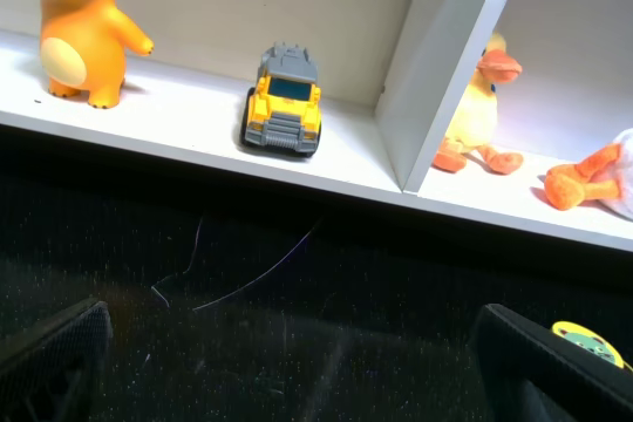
[request] The orange toy seen at <90, 31>: how far above or below the gripper axis, as the wrist camera sees it? Answer in a sentence.
[reply] In the gripper's own frame, the orange toy seen at <90, 31>'s up/down displacement from the approach line is 0.069 m up.
[request] I need to know whether the plush duck seen at <470, 130> is less than 0.7 m from the hand's fingertips.
[reply] Yes
[request] I'm aiming for the orange toy seen at <90, 31>: left or right from here? Answer in a sentence.
[reply] To center on the orange toy seen at <90, 31>, the arm must translate left.
[request] In the camera on the hand, the probable toy seen at <280, 127> is how much up or down from the gripper center line? Answer in a sentence.
[reply] The gripper's vertical error to the probable toy seen at <280, 127>, expressed in its own frame, is 0.003 m up.
[request] Give the along-axis distance from the fingertip plane to the orange toy seen at <90, 31>. Answer in a sentence.
[reply] Ignoring sideways offset, the orange toy seen at <90, 31> is ahead of the fingertips along the tool axis by 0.241 m.
[request] Robot self-check: advance 0.087 m in gripper direction; still short of the probable toy seen at <280, 127>?
[reply] Yes
